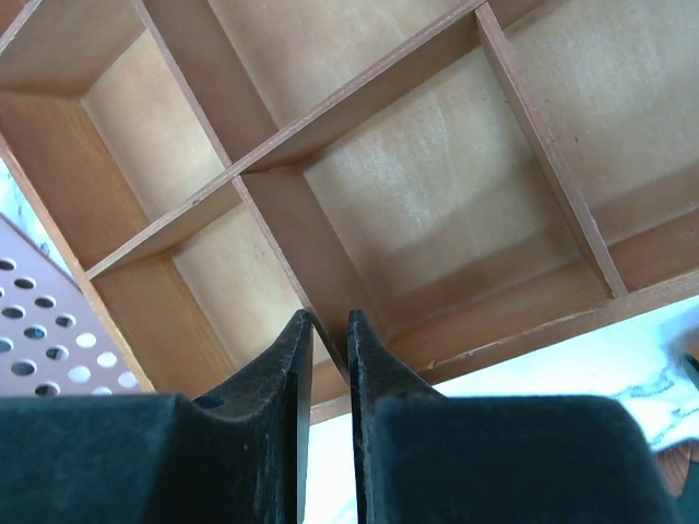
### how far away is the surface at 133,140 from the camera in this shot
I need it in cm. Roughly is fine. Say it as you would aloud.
Nineteen centimetres.

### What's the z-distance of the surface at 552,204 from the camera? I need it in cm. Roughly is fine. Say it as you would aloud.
Fifteen centimetres.

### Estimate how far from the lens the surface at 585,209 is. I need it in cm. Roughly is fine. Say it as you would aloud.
Twelve centimetres.

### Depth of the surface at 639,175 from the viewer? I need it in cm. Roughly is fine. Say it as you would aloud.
Fourteen centimetres.

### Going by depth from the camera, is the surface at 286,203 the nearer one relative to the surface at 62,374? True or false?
True.

